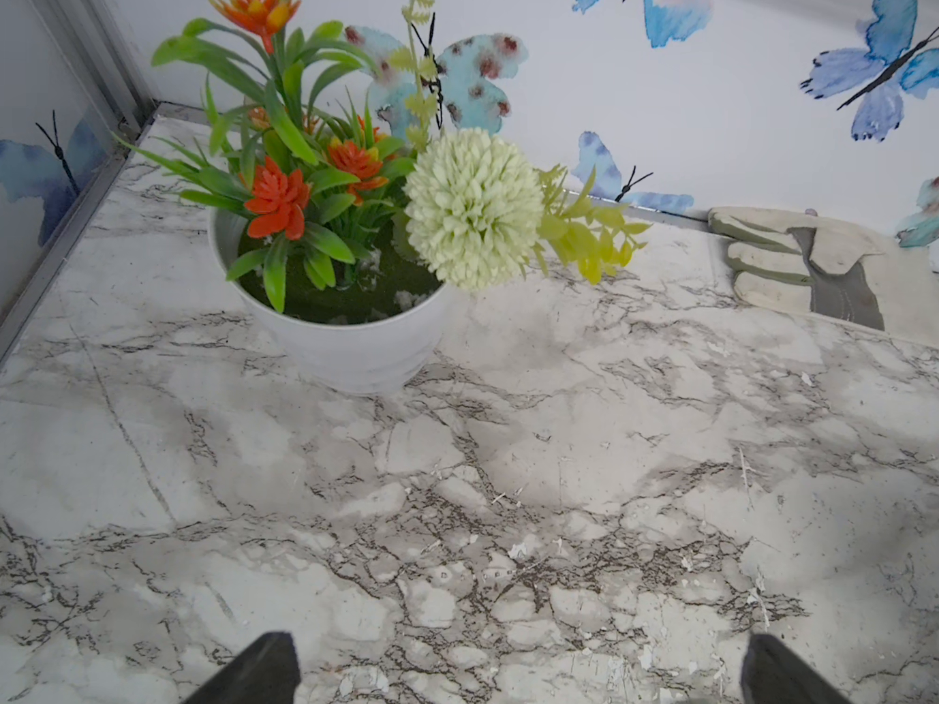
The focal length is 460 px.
Input: Please report the distance between the fingertips and the flowerpot located at (347,349). Tell me briefly.
Output: roughly 178 millimetres
